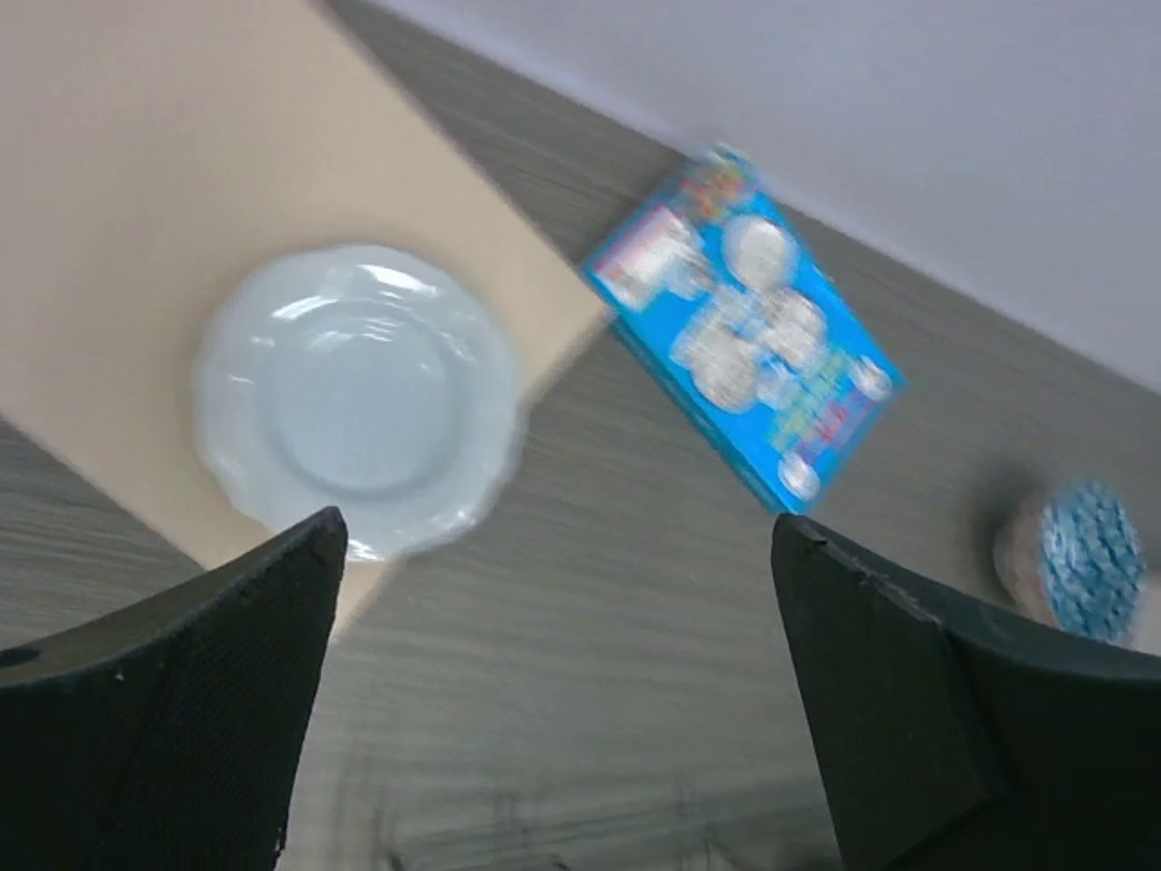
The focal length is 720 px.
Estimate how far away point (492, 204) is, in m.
0.366
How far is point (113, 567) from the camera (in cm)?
29.9
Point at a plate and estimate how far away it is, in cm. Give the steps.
Position in the image: (356, 380)
Opposite edges: (203, 341), (515, 455)
Apparent size = √((515 − 203)² + (455 − 341)²) = 332 px
Physical size ≈ 15.4 cm
Distance from the camera = focal length × physical size / apparent size = 720 × 15.4 / 332 = 33.4 cm
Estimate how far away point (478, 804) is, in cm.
35.5
